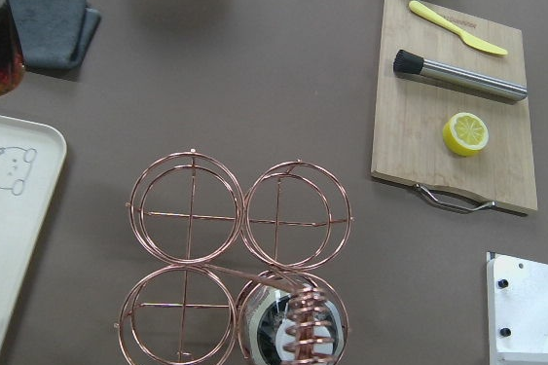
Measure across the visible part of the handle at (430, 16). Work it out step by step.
Actual size ≈ 9.1 cm
Endpoints: (410, 3), (458, 34)
Size in the image = √((458 - 410)² + (34 - 3)²) = 57 px
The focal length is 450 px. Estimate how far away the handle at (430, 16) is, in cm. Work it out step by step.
Depth = focal length × actual size / size in the image = 450 × 9.1 / 57 = 71.8 cm
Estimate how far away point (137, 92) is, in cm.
59.3
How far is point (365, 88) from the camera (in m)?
0.664
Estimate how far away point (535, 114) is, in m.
0.703
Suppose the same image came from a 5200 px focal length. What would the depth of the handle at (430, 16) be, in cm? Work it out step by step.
Depth = focal length × actual size / size in the image = 5200 × 9.1 / 57 = 830.2 cm
